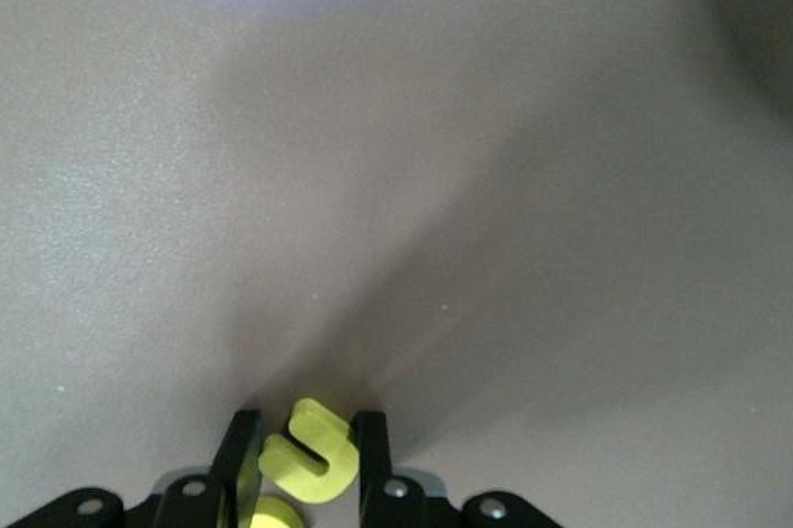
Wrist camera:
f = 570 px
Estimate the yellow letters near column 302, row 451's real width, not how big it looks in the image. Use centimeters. 2.3 cm
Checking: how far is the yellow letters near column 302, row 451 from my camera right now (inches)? 6.1 in
